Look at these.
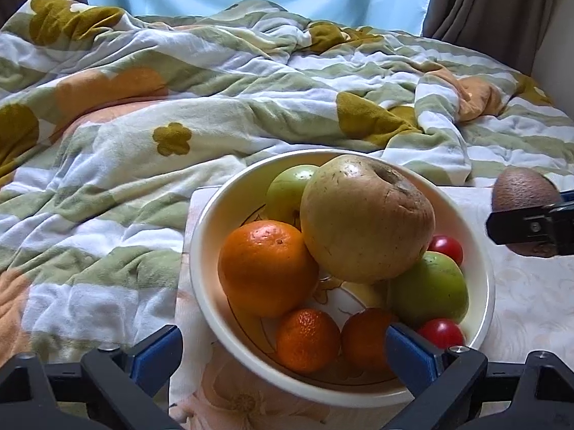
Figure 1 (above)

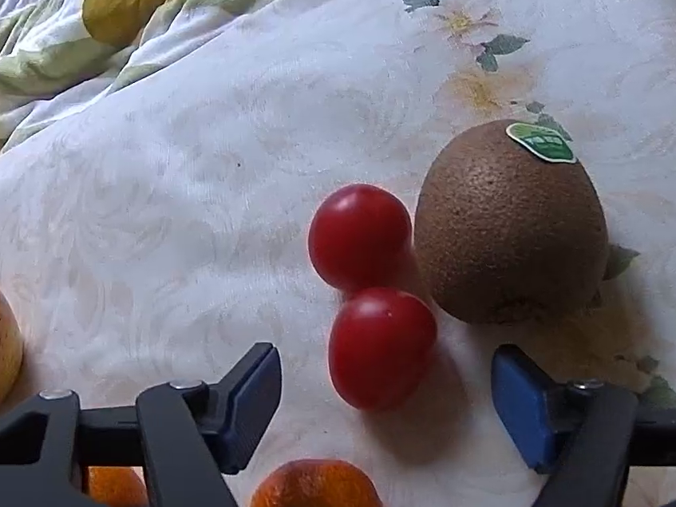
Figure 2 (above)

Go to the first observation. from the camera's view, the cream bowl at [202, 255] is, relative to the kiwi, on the left.
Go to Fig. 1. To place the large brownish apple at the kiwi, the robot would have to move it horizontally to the right in the image.
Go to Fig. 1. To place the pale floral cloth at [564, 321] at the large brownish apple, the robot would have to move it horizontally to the left in the image.
